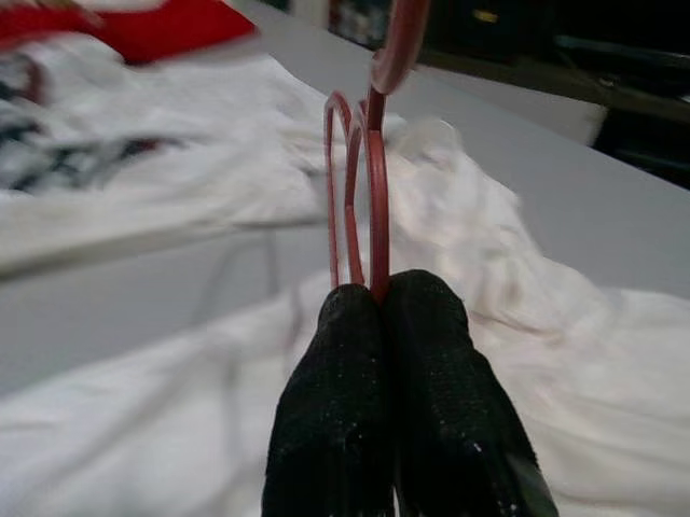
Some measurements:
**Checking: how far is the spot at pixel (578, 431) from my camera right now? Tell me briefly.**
20.5cm or so.

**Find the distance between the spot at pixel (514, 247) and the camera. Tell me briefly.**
31.6cm.

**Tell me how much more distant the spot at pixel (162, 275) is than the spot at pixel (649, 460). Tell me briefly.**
9.3cm farther.

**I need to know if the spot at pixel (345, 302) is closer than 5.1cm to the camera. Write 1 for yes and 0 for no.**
0

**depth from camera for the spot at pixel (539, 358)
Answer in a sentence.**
That's 23.3cm.

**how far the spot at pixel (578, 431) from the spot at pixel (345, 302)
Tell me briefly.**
Around 17.9cm.

